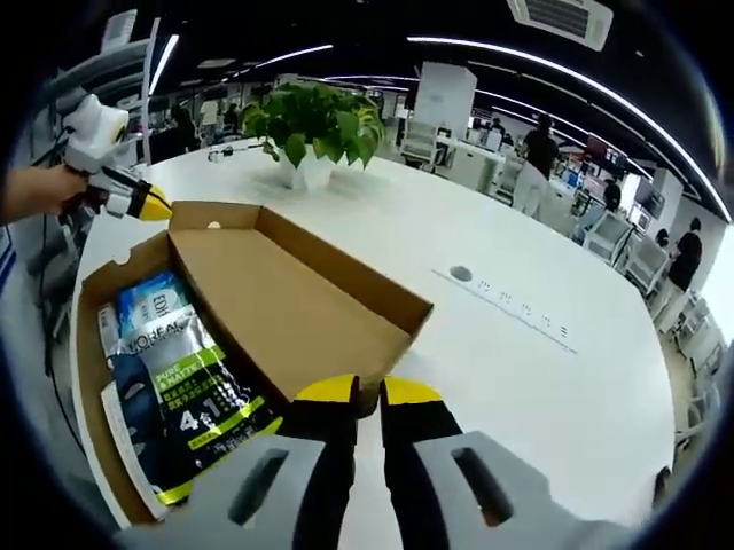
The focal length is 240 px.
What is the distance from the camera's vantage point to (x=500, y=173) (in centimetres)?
243.5

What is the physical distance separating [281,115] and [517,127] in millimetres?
6202

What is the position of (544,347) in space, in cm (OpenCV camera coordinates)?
(25.4, 11.2, 26.8)

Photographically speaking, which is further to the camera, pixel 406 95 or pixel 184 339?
pixel 406 95

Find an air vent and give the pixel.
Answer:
(562, 17)

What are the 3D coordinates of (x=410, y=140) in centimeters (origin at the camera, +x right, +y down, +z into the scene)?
(56.5, -176.4, 290.4)

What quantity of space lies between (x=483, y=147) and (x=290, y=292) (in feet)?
17.038

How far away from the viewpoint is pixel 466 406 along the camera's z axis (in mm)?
203

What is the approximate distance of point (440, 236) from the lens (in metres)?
0.478

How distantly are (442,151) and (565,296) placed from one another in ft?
10.235

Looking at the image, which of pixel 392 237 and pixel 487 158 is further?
pixel 487 158

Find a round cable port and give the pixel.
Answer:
(461, 274)

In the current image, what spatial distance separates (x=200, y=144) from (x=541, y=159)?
5852 millimetres

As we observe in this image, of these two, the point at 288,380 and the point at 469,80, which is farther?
the point at 469,80

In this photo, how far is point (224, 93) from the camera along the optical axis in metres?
3.902

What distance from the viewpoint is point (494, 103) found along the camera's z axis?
4237 millimetres

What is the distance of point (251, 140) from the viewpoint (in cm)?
130.8

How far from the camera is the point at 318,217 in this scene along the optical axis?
0.478 metres

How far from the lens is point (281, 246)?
1.063 ft
